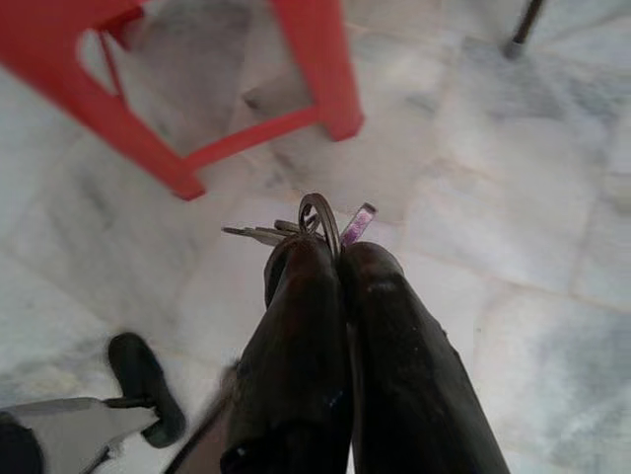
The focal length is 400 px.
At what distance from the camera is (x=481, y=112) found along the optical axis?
653 millimetres

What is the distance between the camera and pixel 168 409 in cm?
64.4

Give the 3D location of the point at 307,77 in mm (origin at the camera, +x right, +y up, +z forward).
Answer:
(-7, 172, 452)

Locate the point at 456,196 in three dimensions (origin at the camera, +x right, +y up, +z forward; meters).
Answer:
(0.233, 0.055, 0.646)

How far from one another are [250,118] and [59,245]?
0.399m

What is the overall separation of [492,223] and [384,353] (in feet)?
2.103

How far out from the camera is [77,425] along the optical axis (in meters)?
0.441

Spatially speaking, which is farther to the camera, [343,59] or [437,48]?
[437,48]

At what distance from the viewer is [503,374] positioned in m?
0.619

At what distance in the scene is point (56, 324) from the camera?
0.687 metres

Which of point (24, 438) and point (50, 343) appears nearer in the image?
point (24, 438)

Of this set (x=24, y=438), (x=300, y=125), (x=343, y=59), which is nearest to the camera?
(x=24, y=438)

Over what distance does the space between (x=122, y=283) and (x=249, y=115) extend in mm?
361

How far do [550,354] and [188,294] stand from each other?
58.5 centimetres

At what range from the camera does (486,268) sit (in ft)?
2.080

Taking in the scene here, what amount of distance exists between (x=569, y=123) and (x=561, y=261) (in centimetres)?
22.1

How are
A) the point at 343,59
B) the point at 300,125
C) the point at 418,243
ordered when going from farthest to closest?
1. the point at 418,243
2. the point at 300,125
3. the point at 343,59

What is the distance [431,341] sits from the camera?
62 millimetres

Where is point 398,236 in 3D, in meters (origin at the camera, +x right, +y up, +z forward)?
(0.139, -0.011, 0.650)

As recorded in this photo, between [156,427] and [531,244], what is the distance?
664mm

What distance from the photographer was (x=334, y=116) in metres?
0.569

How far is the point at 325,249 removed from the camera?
0.287 feet

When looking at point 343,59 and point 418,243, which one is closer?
point 343,59
